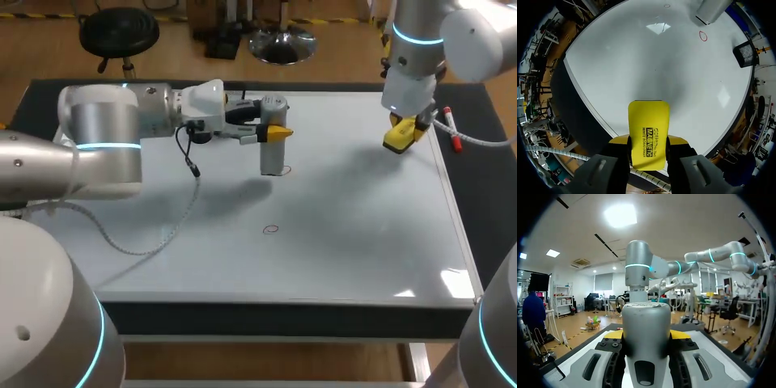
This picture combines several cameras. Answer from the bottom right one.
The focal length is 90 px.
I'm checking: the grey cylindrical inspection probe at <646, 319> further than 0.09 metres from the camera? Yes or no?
no

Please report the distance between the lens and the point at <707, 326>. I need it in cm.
190.5 centimetres

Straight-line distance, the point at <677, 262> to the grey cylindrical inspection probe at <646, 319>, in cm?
52.1 centimetres

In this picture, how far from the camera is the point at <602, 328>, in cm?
218.0 centimetres

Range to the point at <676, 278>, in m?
1.390 metres

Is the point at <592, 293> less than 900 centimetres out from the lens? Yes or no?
yes

